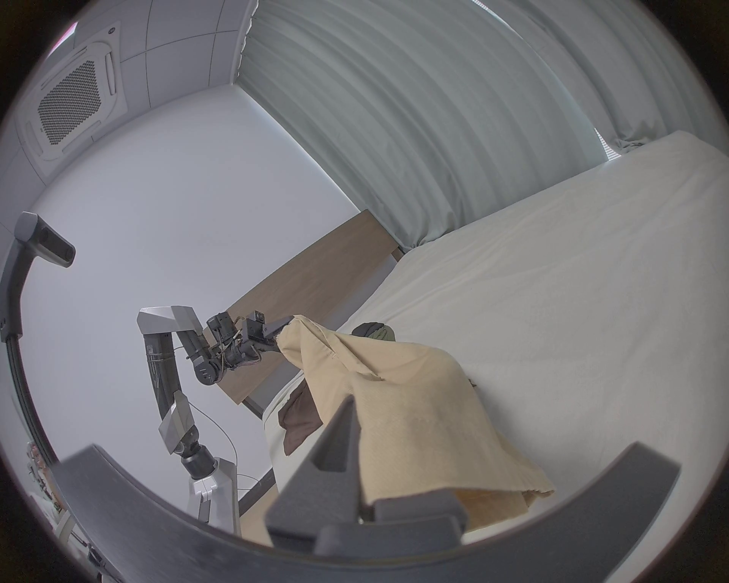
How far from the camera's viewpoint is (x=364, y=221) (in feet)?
4.702

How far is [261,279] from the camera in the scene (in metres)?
1.069

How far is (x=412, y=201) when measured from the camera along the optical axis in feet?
4.039

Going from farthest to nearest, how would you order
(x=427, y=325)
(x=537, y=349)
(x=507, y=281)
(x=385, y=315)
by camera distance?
(x=385, y=315)
(x=427, y=325)
(x=507, y=281)
(x=537, y=349)

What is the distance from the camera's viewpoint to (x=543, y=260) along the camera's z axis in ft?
1.250

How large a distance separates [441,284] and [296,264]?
2.700 ft

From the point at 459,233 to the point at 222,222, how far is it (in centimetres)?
142.3

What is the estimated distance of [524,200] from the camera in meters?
0.750

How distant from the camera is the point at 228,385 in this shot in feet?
2.609

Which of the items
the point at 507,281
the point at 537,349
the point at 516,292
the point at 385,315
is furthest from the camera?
the point at 385,315

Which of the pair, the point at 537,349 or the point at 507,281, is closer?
the point at 537,349

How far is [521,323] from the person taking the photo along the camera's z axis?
0.316m

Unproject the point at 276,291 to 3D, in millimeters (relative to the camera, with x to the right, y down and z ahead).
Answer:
(-485, -6, 1033)

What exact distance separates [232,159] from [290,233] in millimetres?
745

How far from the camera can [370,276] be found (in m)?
1.348

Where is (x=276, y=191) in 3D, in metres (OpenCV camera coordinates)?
(-0.613, -0.704, 1.220)

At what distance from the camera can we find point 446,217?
1.135m

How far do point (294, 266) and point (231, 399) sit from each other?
2.622 feet

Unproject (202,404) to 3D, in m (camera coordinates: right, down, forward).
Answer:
(-0.825, 0.570, 0.738)

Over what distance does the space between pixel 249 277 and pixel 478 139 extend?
1.441 m

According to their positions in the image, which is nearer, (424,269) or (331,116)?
(424,269)

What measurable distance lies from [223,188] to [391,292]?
1266mm

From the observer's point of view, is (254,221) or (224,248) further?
(254,221)
